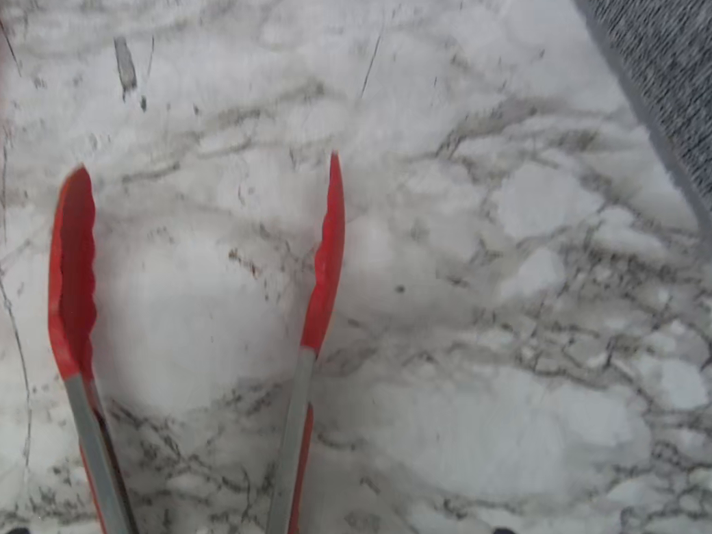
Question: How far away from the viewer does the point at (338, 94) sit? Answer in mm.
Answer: about 275mm

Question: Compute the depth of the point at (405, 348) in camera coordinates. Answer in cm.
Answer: about 21.4cm

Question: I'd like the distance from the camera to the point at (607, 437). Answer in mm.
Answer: about 215mm

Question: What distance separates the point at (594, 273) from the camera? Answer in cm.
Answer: about 25.1cm

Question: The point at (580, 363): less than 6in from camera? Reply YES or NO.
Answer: NO

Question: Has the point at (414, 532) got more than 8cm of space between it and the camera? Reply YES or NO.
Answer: YES

